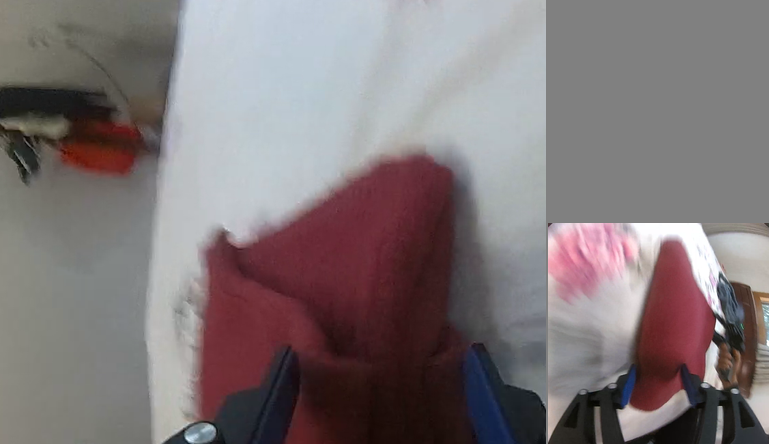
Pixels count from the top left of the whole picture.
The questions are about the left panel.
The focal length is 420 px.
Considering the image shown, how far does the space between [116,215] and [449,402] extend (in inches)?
95.01

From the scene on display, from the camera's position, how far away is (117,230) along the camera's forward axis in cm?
232.5

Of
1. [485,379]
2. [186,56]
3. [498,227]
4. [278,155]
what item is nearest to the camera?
[485,379]

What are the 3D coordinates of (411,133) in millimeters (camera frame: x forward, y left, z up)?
(211, -71, 48)

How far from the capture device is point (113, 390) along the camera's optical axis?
213.6 cm

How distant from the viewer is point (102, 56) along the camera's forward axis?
2.439 meters

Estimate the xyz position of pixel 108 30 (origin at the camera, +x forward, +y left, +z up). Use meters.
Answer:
(2.423, 1.157, 1.242)

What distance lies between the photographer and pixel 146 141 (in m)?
2.280

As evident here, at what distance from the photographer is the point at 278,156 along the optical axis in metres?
0.380

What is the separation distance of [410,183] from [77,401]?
242.7 cm

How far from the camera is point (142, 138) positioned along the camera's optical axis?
2263 millimetres

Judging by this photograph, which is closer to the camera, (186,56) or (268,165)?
(268,165)

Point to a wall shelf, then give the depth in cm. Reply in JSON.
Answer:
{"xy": [59, 120], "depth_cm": 191.7}

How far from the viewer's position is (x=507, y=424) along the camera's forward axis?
0.073 metres

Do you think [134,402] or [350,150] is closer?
[350,150]

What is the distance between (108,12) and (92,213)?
1.228 meters

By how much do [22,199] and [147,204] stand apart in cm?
77.6

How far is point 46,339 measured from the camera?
2.032 metres
